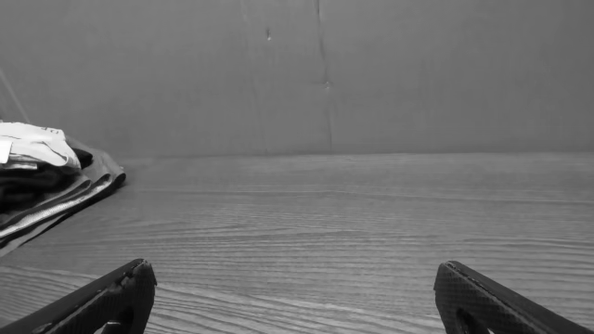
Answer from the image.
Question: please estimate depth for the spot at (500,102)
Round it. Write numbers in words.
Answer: Fifty-three centimetres

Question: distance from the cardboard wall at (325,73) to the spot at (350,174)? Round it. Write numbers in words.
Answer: Twenty centimetres

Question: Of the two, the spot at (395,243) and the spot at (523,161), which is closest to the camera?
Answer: The spot at (395,243)

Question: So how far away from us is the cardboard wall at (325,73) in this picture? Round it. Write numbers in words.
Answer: Fifty-eight centimetres

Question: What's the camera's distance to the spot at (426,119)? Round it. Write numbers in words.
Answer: Fifty-eight centimetres

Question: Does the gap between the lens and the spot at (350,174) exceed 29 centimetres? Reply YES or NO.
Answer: YES

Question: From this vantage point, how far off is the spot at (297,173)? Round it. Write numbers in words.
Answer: Fifty-eight centimetres

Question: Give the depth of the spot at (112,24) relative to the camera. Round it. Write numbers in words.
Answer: Sixty-three centimetres

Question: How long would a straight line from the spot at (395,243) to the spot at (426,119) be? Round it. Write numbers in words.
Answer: Thirty centimetres

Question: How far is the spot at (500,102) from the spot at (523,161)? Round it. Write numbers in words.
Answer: Eleven centimetres

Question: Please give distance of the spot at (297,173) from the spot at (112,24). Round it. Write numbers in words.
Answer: Fifty centimetres

